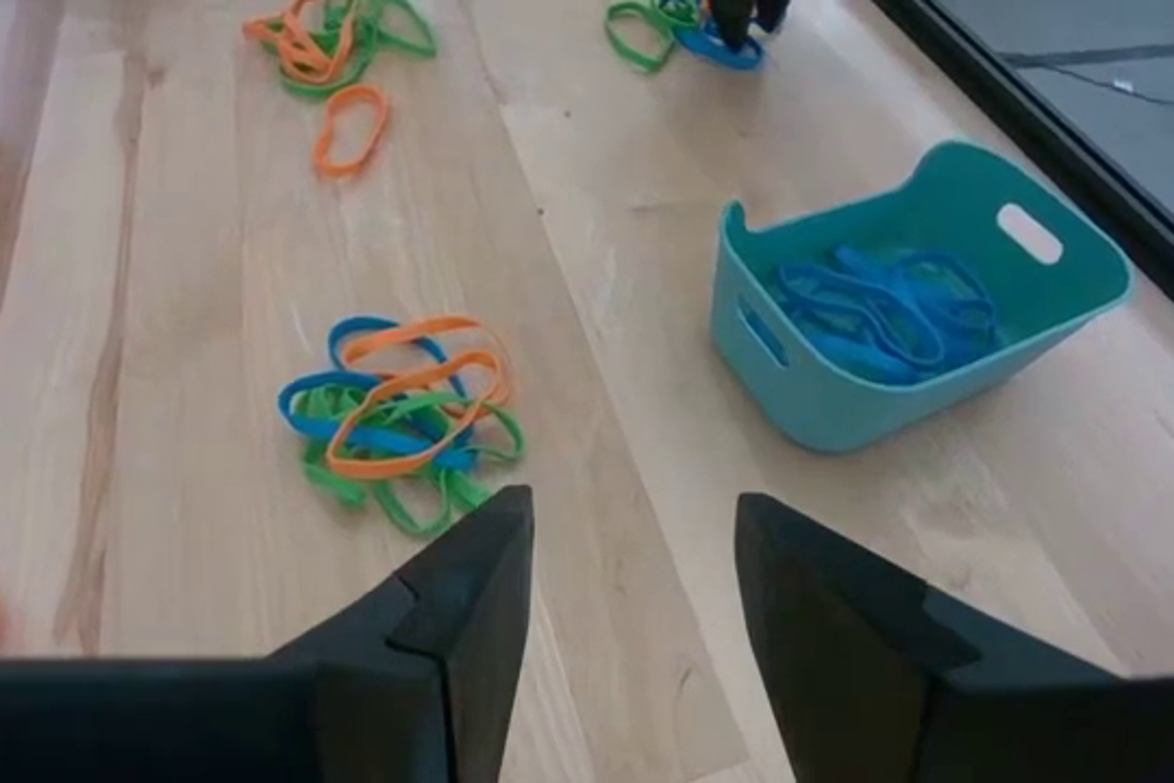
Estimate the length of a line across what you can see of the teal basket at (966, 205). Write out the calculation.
Physical size ≈ 15.9 cm
Opposite edges: (726, 358), (1061, 202)
Size in the image = sqrt((1061 - 726)^2 + (358 - 202)^2) = 370 px
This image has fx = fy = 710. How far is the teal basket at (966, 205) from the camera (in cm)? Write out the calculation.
Distance = focal length * physical size / size in the image = 710 * 15.9 / 370 = 30.5 cm
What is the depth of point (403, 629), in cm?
6.2
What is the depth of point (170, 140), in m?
0.358
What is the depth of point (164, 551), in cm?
23.7
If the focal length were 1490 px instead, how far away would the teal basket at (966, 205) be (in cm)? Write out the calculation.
Distance = focal length * physical size / size in the image = 1490 * 15.9 / 370 = 64.0 cm
